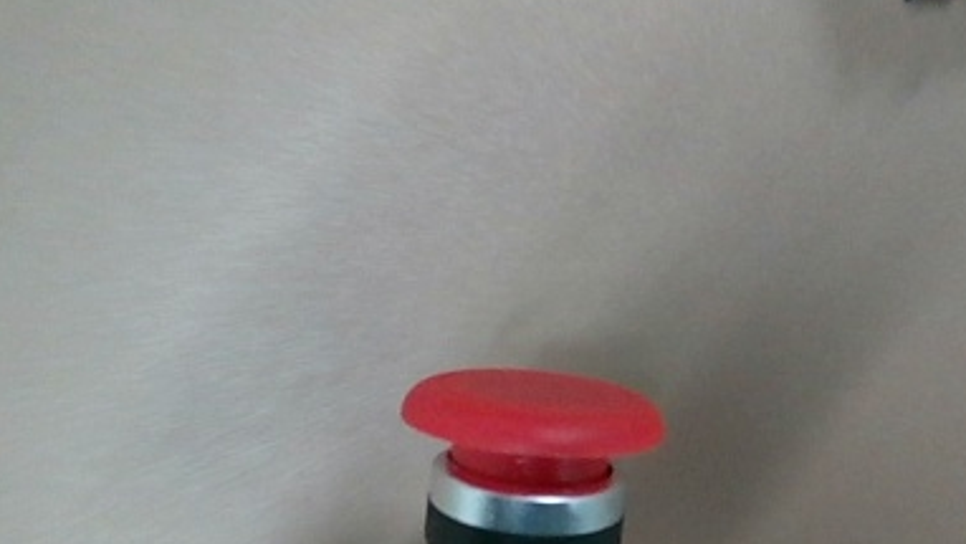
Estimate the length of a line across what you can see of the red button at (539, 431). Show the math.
Physical span ≈ 3.5 cm
Edges: (421, 431), (663, 431)
Span in pixels = 663 − 421 = 242 px
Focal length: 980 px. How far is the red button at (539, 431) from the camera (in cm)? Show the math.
Distance = focal length × physical span / span in pixels = 980 × 3.5 / 242 = 14.2 cm
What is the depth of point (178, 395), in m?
0.195
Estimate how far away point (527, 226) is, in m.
0.202
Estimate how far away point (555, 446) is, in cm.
13.3
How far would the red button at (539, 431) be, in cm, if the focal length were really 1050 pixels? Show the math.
Distance = focal length × physical span / span in pixels = 1050 × 3.5 / 242 = 15.2 cm
